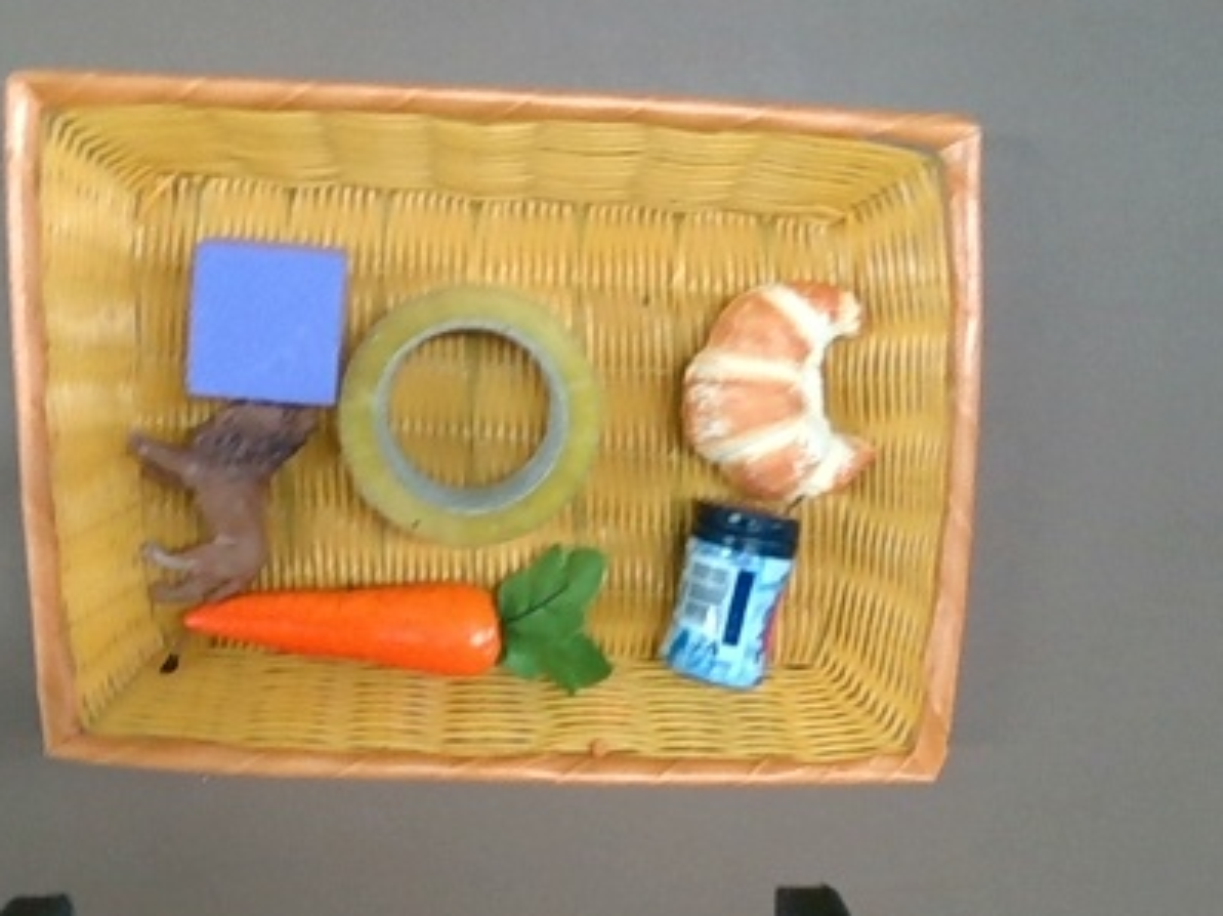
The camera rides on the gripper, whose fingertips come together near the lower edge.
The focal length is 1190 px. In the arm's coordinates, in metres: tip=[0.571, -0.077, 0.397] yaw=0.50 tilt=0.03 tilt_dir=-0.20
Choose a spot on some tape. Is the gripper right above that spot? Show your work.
Tape: pixel (579, 425)
Spot straight below the gripper: (456, 501)
Gap right in the image ≈ 0.052 m
Gap up in the image ≈ 0.033 m
Image right, in the arm's axes = (cos(yaw), sin(yaw)) = (cos(0.50), sin(0.50)) = (0.878, 0.479)
Image up, in the arm's axes = (-sin(yaw), cos(yaw)) = (-0.479, 0.878)
Move = gap right * image right + gap up * image up = 0.052 * (0.878, 0.479) + 0.033 * (-0.479, 0.878) = (0.030, 0.054) m
Goal = tip + move = (0.571, -0.077) + (0.030, 0.054) = (0.601, -0.023) m
Distance to move = sqrt(0.030^2 + 0.054^2) = 0.062 m
Lined up (within 0.02 m)? 0.062 >= 0.02, so no
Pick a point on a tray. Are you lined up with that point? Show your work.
Tray: pixel (487, 109)
Spot straight below the gripper: (456, 501)
Gap right in the image ≈ 0.015 m
Gap up in the image ≈ 0.161 m
Image right, in the arm's axes = (cos(yaw), sin(yaw)) = (cos(0.50), sin(0.50)) = (0.878, 0.479)
Image up, in the arm's axes = (-sin(yaw), cos(yaw)) = (-0.479, 0.878)
Move = gap right * image right + gap up * image up = 0.015 * (0.878, 0.479) + 0.161 * (-0.479, 0.878) = (-0.064, 0.149) m
Goal = tip + move = (0.571, -0.077) + (-0.064, 0.149) = (0.507, 0.072) m
Distance to move = sqrt((-0.064)^2 + 0.149^2) = 0.162 m
Lined up (within 0.02 m)? 0.162 >= 0.02, so no
